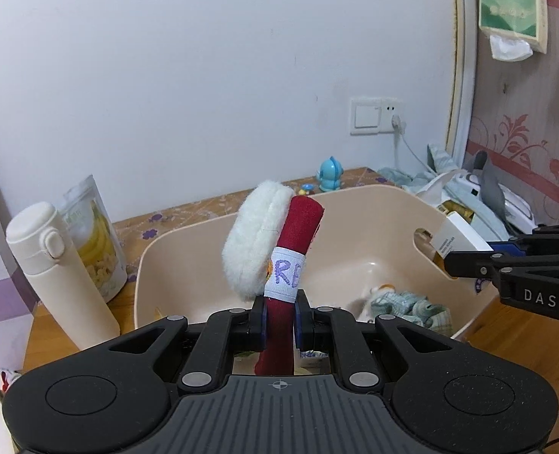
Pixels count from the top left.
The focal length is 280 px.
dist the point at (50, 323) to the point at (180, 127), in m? 0.395
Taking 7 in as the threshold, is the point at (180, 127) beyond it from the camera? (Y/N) Y
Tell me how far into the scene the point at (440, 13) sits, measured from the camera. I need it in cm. 51.1
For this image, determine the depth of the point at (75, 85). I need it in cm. 34.9
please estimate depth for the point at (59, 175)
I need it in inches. 16.1
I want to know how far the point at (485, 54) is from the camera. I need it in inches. 20.5
